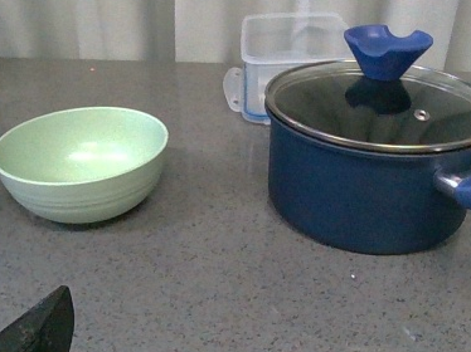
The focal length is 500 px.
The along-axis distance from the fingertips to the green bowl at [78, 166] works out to 12.6 inches.
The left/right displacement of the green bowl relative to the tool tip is 5.6 inches to the left.
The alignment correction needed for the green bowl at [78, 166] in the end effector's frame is 5.6 inches to the left and 5.4 inches down.
